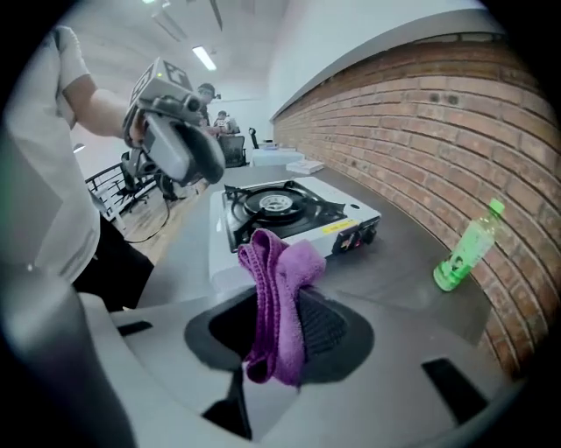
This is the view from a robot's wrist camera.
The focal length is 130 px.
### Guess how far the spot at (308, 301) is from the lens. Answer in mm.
81 mm

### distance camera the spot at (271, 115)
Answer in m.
2.925 m

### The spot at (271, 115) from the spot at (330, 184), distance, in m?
3.517 m

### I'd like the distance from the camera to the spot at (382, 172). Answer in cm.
49.9 cm

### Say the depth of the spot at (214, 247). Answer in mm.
178 mm

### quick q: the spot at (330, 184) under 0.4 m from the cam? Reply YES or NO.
NO

